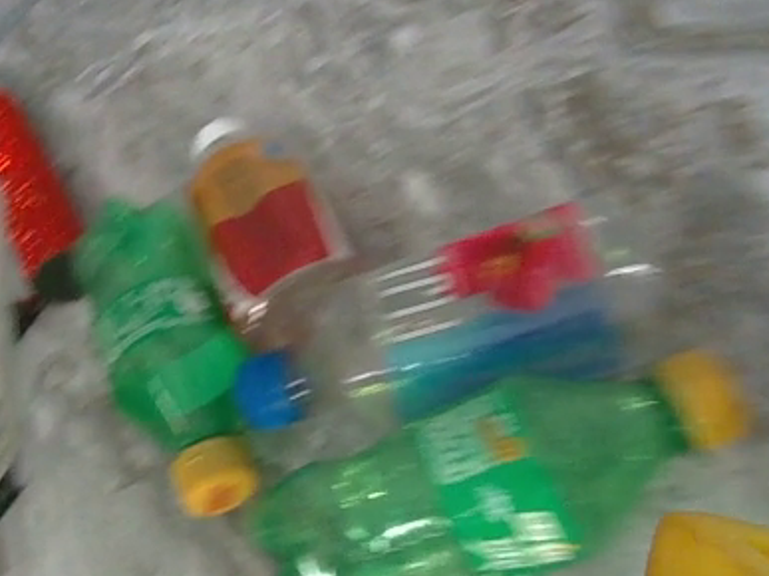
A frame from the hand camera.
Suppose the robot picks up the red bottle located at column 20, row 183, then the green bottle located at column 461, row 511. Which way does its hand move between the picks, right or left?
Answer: right
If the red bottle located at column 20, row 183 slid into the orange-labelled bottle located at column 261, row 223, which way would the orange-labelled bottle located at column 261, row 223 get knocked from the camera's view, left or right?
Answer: right
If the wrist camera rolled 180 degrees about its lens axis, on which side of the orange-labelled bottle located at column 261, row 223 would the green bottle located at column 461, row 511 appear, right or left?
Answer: left
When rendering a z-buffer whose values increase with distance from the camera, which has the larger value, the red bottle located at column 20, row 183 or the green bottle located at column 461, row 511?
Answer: the red bottle
